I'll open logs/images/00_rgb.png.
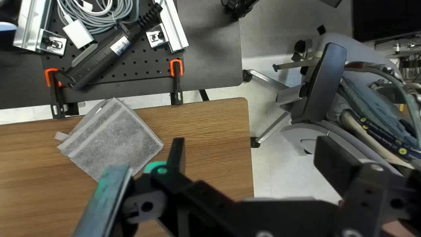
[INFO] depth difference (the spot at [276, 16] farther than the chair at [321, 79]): 0.667 m
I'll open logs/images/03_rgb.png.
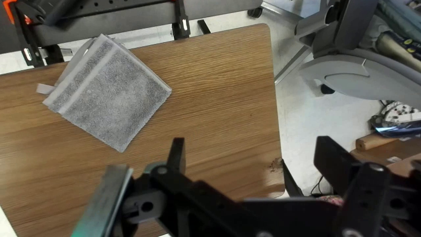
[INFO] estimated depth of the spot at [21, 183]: 0.484 m
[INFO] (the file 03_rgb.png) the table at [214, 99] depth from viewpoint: 0.543 m
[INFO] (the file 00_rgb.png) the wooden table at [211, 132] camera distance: 0.653 m
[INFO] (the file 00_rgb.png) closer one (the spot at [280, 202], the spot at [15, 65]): the spot at [280, 202]
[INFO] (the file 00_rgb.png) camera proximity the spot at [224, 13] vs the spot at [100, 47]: the spot at [100, 47]
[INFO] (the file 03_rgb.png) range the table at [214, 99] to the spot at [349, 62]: 0.468 m
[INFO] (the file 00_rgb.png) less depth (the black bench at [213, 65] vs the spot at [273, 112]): the black bench at [213, 65]
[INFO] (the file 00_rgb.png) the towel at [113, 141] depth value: 0.560 m
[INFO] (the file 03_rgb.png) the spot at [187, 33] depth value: 0.469 m
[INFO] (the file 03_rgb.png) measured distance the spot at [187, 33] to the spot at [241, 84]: 0.166 m
